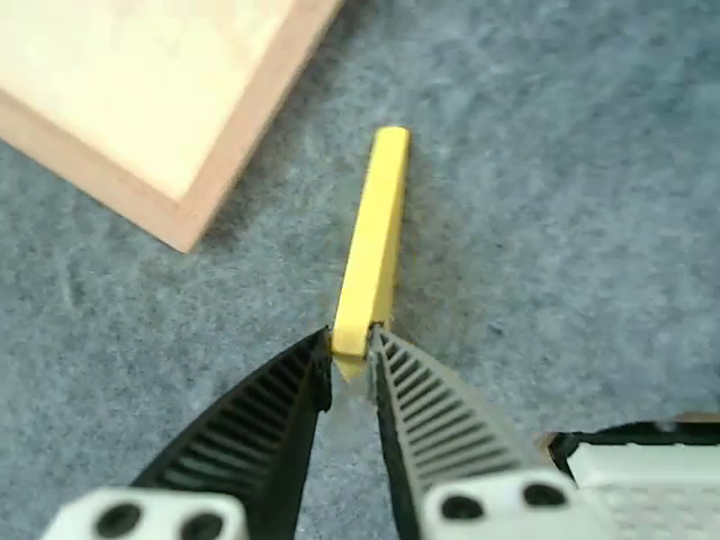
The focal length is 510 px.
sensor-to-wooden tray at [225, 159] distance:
15.0 cm.
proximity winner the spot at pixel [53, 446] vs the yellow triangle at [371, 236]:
The yellow triangle at [371, 236].
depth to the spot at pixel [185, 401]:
18.6 cm.
